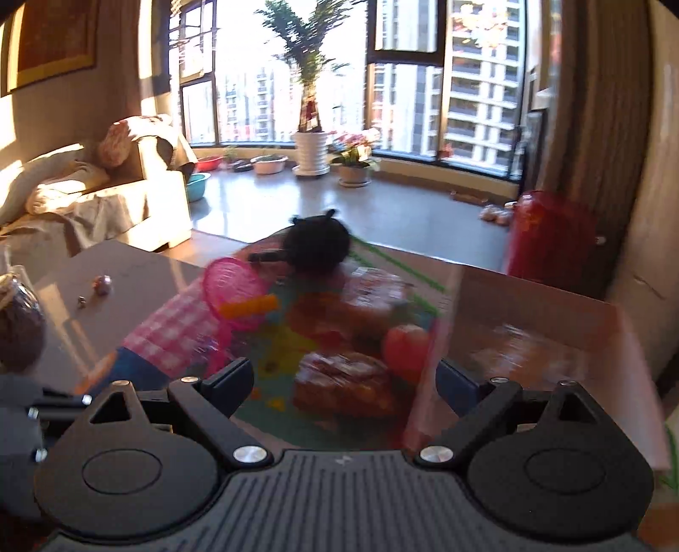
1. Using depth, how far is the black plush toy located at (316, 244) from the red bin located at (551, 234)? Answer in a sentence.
Between the black plush toy located at (316, 244) and the red bin located at (551, 234), the distance is 0.65 metres.
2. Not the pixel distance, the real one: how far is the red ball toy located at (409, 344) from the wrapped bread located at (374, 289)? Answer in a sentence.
The straight-line distance between the red ball toy located at (409, 344) and the wrapped bread located at (374, 289) is 0.09 metres.
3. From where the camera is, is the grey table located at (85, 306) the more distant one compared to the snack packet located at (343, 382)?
yes
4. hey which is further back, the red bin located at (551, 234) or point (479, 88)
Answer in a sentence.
As for the red bin located at (551, 234) and point (479, 88), the farther away is point (479, 88).
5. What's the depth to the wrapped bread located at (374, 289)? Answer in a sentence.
The estimated depth of the wrapped bread located at (374, 289) from the camera is 0.31 metres.
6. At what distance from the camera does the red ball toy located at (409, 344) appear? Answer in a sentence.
The red ball toy located at (409, 344) sits 0.23 metres from the camera.
